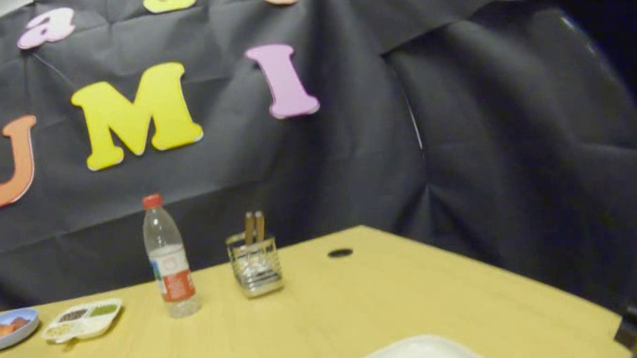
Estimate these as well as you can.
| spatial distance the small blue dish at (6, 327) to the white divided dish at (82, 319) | 22.8 cm |
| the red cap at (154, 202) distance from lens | 42.2 cm |
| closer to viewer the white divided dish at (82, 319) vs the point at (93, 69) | The white divided dish at (82, 319) |
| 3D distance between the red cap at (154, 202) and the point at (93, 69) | 69.0 cm |
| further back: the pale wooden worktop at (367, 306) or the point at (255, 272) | The point at (255, 272) |
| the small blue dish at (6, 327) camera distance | 27.3 cm |
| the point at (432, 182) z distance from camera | 103.6 cm |
